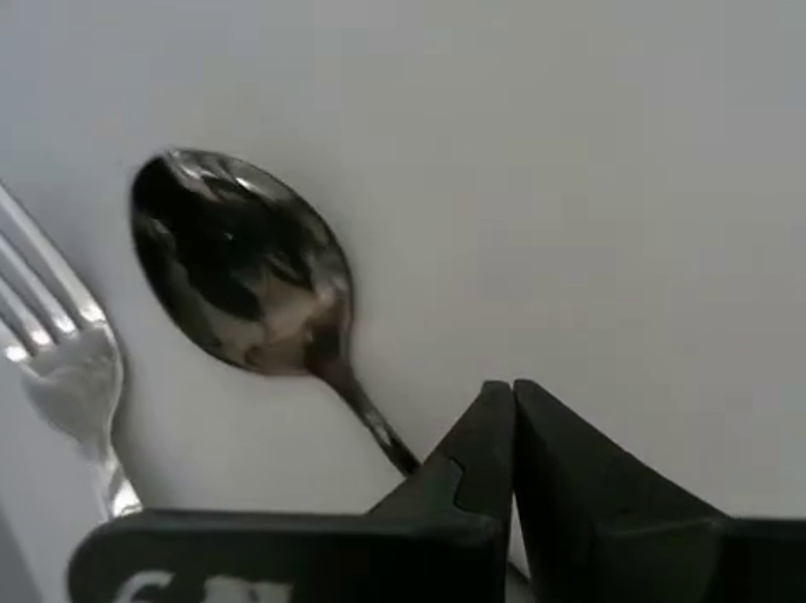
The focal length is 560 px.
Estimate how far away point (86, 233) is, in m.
0.145
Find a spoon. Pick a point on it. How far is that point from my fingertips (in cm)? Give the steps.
Where the fingertips would meet: pixel (507, 411), depth ≈ 11.0 cm
Spoon: pixel (242, 259), depth ≈ 13.9 cm
Forward = object depth − fingertip depth = 13.9 − 11.0 = 2.9 cm
Right of the fingertips ≈ -6.4 cm
Down from the fingertips ≈ -3.3 cm
Distance = √(forward² + right² + down²) = √(2.9² + (-6.4)² + (-3.3)²) = 7.8 cm
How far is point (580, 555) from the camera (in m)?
0.063
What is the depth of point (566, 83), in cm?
13.7
